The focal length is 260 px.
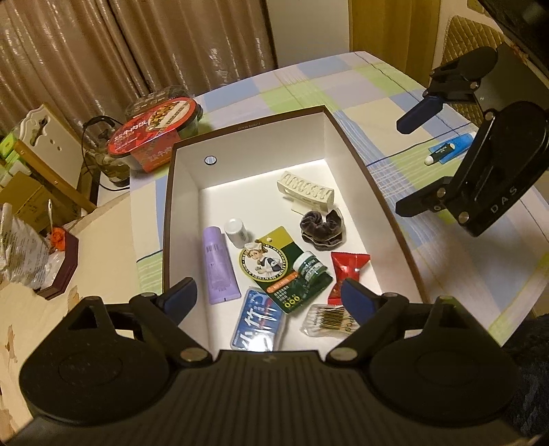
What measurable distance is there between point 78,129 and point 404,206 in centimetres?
175.2

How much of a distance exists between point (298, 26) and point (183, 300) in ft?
4.229

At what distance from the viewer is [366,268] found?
0.330m

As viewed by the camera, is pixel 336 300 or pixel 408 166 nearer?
pixel 336 300

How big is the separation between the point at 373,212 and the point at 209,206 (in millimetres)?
271

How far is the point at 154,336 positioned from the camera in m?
0.066

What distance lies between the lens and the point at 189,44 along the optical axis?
1190mm

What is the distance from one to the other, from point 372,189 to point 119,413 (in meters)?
0.286

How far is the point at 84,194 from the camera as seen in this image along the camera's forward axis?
97.6cm

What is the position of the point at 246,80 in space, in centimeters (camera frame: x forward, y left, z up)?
(66.5, 6.8, 40.5)

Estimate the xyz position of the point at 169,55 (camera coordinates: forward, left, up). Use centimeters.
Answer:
(117.7, 58.2, 95.0)

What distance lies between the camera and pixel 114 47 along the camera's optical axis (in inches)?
38.07

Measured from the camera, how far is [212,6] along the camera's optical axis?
1.033m

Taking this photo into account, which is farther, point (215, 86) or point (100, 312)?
point (215, 86)

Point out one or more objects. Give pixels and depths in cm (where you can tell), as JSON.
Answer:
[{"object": "tabletop", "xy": [308, 82], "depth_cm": 61.0}, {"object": "blue lip balm", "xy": [450, 148], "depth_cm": 40.6}, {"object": "box", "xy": [347, 137]}]

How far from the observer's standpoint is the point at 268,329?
278 millimetres

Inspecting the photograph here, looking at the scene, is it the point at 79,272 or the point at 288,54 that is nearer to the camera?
the point at 79,272

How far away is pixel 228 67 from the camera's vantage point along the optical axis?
1.384m
